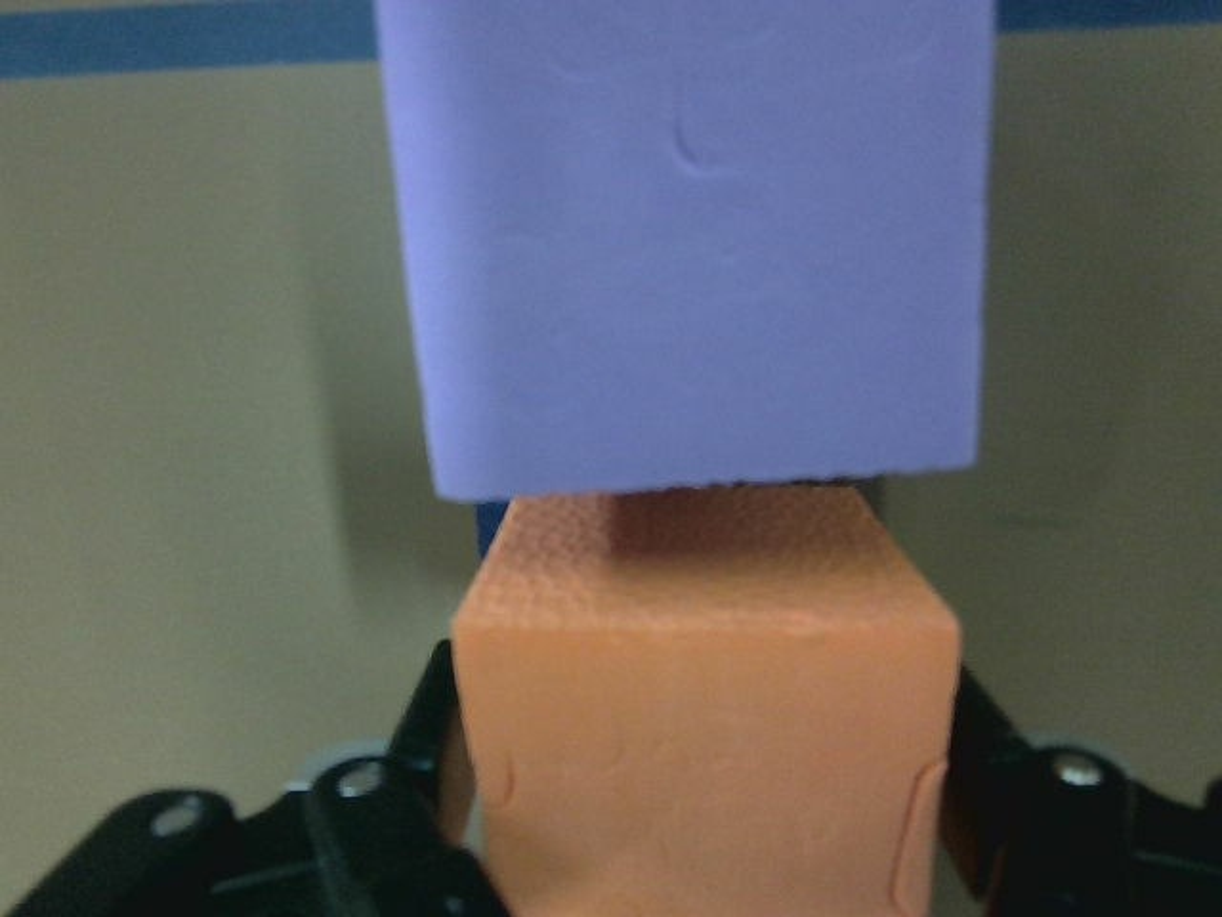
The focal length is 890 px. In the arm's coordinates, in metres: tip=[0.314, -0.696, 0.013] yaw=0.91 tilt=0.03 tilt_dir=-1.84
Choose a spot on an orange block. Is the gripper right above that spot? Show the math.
Orange block: at (707, 726)
Where the gripper would land: (691, 672)
Error right in the image ~ 0.001 m
Error up in the image ~ 0.017 m, after correcting for the viewing angle (in raw pixels, the point is below the landing spot)
Image right, in the arm's axes = (cos(yaw), sin(yaw)) = (cos(0.91), sin(0.91)) = (0.614, 0.790)
Image up, in the arm's axes = (-sin(yaw), cos(yaw)) = (-0.790, 0.614)
Move = error right * image right + error up * image up = 0.001 * (0.614, 0.790) + 0.017 * (-0.790, 0.614) = (-0.013, 0.011) m
Target = tip + move = (0.314, -0.696) + (-0.013, 0.011) = (0.301, -0.685) m
Distance to move = sqrt((-0.013)**2 + 0.011**2) = 0.017 m
Lined up (within 0.02 m)? 0.017 < 0.02, so yes
